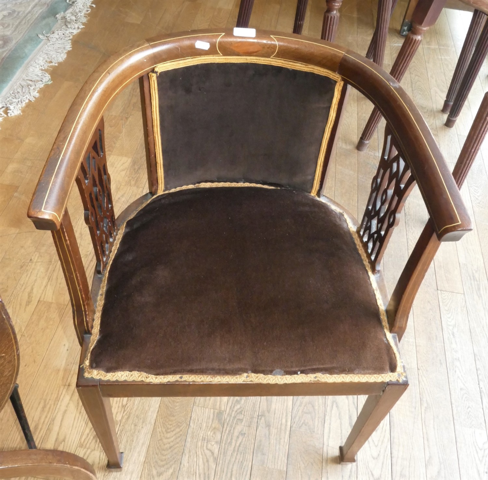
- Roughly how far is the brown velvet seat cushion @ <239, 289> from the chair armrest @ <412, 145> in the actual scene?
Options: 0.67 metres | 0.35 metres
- 0.35 metres
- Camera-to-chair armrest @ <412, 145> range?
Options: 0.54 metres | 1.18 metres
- 1.18 metres
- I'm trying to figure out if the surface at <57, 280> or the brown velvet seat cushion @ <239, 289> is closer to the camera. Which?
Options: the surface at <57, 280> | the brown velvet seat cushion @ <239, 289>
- the brown velvet seat cushion @ <239, 289>
